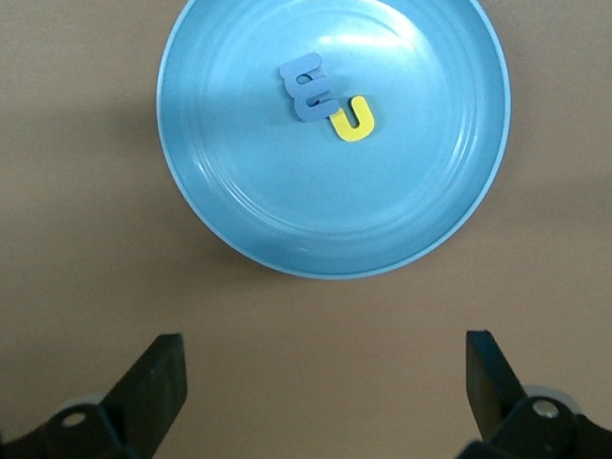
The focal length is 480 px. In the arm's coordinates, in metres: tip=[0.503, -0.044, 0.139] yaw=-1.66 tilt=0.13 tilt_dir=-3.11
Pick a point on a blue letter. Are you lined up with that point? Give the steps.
Blue letter: at (306, 89)
Where the gripper would land: (334, 208)
Offset right in the picture ≈ -0.013 m
Offset up in the picture ≈ 0.075 m
Picture right, in the arm's axes = (cos(yaw), sin(yaw)) = (cos(-1.66), sin(-1.66)) = (-0.089, -0.996)
Picture up, in the arm's axes = (-sin(yaw), cos(yaw)) = (0.996, -0.089)
Move = offset right · picture right + offset up · picture up = -0.013 · (-0.089, -0.996) + 0.075 · (0.996, -0.089) = (0.076, 0.006) m
Goal = tip + move = (0.503, -0.044) + (0.076, 0.006) = (0.579, -0.038) m
Distance to move = √(0.076² + 0.006²) = 0.076 m
Lined up (within 0.02 m)? 0.076 ≥ 0.02, so no
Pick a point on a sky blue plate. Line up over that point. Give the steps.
Sky blue plate: at (442, 40)
Where the gripper would land: (334, 208)
Offset right in the picture ≈ 0.065 m
Offset up in the picture ≈ 0.101 m
Picture right, in the arm's axes = (cos(yaw), sin(yaw)) = (cos(-1.66), sin(-1.66)) = (-0.089, -0.996)
Picture up, in the arm's axes = (-sin(yaw), cos(yaw)) = (0.996, -0.089)
Move = offset right · picture right + offset up · picture up = 0.065 · (-0.089, -0.996) + 0.101 · (0.996, -0.089) = (0.095, -0.074) m
Goal = tip + move = (0.503, -0.044) + (0.095, -0.074) = (0.598, -0.118) m
Distance to move = √(0.095² + (-0.074)²) = 0.120 m
Lined up to begin with (within 0.02 m)? 0.120 ≥ 0.02, so no
